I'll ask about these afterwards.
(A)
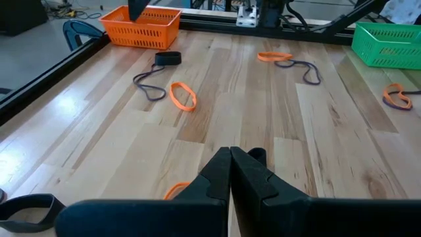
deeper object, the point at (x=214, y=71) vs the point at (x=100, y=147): point at (x=214, y=71)
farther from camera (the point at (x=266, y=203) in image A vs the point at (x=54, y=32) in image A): point at (x=54, y=32) in image A
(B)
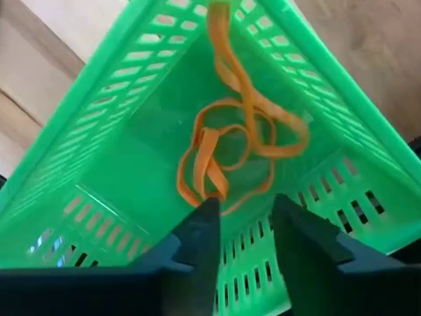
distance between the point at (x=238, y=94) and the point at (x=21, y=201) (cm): 10
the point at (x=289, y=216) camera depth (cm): 8
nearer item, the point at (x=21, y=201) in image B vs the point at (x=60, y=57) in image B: point at (x=21, y=201) in image B
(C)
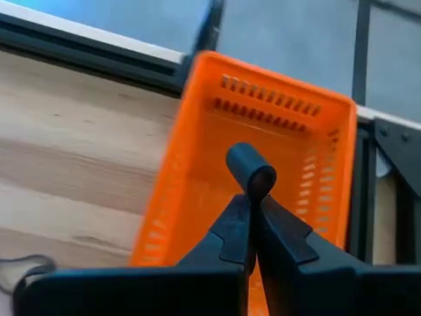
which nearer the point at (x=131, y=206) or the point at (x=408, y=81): point at (x=131, y=206)
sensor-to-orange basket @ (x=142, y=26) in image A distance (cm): 44
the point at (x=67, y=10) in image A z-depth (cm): 332
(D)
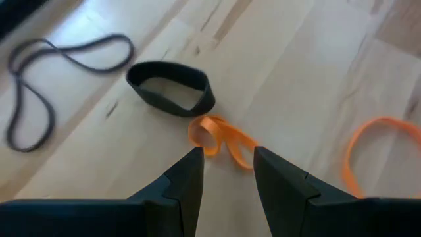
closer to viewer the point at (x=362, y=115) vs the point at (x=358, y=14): point at (x=362, y=115)
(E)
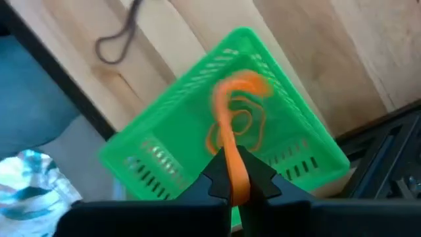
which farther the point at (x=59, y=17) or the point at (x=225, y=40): point at (x=59, y=17)
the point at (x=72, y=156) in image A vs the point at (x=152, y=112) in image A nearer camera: point at (x=72, y=156) in image A
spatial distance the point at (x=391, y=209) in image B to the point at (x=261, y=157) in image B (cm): 6
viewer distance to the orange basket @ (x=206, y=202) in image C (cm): 21
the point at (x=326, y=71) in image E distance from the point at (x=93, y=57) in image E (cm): 21
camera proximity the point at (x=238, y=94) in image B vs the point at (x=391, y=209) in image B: point at (x=391, y=209) in image B
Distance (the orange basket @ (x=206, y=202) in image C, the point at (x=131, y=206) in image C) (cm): 5
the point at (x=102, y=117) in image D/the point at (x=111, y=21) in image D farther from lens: point at (x=111, y=21) in image D
